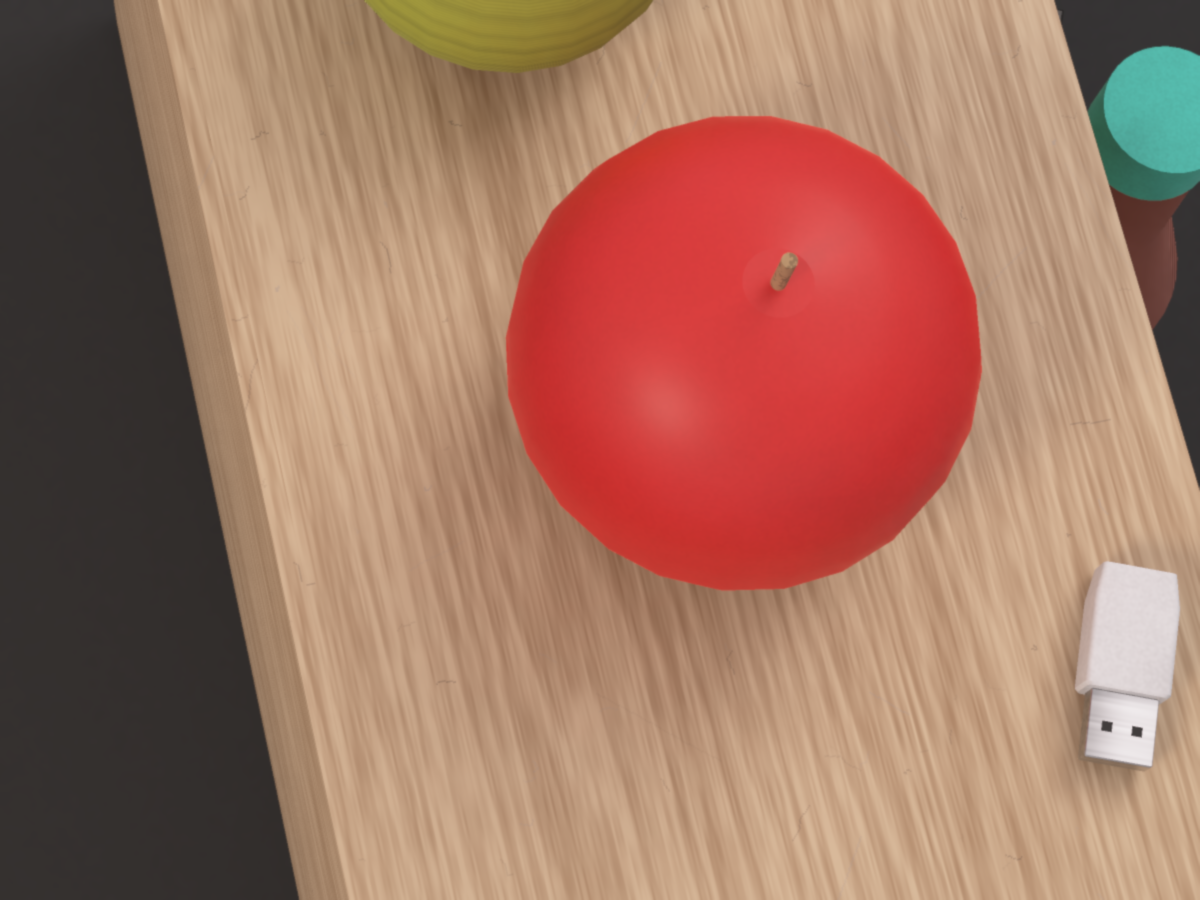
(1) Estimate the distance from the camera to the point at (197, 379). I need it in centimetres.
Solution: 75.6 centimetres.
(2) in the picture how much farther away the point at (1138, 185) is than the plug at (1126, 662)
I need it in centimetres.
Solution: 14.5 centimetres.
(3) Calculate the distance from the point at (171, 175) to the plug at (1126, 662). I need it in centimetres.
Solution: 25.6 centimetres.
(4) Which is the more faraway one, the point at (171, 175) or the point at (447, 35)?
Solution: The point at (171, 175).
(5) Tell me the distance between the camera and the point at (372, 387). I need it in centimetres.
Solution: 49.2 centimetres.
